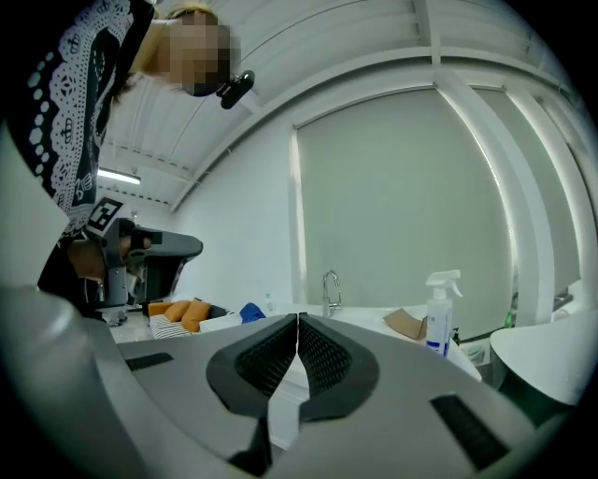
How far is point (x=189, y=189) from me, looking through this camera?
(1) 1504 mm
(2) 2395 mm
(2) 2395 mm
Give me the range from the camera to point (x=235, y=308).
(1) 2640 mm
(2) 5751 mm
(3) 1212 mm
(3) 1212 mm
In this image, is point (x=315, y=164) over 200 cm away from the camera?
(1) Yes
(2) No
(2) No
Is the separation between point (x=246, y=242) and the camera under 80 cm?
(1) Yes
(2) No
(2) No
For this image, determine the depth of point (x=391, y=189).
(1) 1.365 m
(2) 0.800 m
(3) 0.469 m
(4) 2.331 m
(2) 0.800 m
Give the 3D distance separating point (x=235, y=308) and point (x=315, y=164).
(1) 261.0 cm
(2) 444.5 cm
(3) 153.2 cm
(3) 153.2 cm
